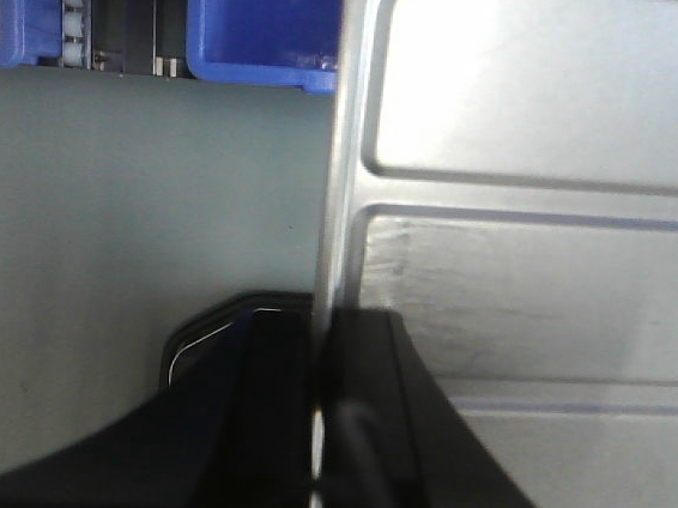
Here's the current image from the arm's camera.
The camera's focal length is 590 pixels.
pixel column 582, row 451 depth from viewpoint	15.1 centimetres
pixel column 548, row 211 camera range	13.1 centimetres
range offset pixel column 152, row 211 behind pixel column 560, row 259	75.0 centimetres
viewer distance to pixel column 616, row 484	15.6 centimetres
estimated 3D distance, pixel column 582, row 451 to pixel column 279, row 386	9.6 centimetres
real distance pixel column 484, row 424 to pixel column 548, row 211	5.2 centimetres
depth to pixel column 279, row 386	8.9 centimetres
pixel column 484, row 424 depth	14.5 centimetres
